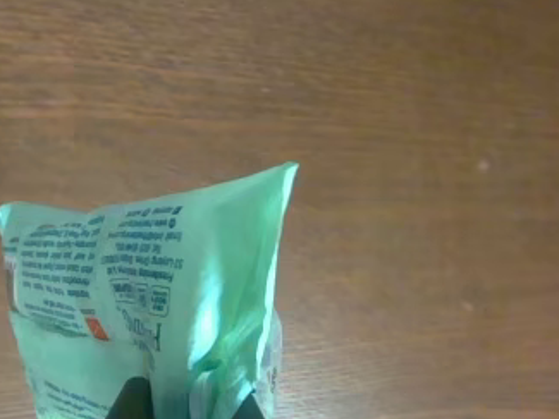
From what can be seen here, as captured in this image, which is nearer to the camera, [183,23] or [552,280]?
[183,23]

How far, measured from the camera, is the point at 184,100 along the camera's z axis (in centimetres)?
24.7

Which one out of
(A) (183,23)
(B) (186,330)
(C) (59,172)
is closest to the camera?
(B) (186,330)

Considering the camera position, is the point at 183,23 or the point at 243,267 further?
the point at 183,23

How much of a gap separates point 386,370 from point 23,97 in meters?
0.235

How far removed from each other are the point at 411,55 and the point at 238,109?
0.369 feet

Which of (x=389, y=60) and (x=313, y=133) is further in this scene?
(x=389, y=60)

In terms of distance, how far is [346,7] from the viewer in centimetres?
29.3

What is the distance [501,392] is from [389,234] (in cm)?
13.7

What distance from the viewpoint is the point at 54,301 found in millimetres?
115

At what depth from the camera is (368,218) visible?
308mm

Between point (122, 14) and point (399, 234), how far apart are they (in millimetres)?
186

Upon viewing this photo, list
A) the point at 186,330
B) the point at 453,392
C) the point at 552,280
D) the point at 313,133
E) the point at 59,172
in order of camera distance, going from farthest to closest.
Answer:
the point at 552,280, the point at 453,392, the point at 313,133, the point at 59,172, the point at 186,330

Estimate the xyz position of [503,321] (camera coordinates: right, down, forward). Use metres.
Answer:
(0.133, 0.069, 0.369)

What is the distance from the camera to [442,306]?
1.116ft

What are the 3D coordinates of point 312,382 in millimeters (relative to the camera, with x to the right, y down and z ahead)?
(15, 88, 292)

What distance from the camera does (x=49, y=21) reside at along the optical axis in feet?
0.697

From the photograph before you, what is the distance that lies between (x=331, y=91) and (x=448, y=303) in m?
0.143

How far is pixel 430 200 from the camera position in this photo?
1.087ft

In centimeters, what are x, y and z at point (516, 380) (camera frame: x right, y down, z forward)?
(14.5, 10.7, 37.9)

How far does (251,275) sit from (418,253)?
0.258 meters

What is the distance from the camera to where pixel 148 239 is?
0.091 m

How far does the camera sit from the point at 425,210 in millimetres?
329
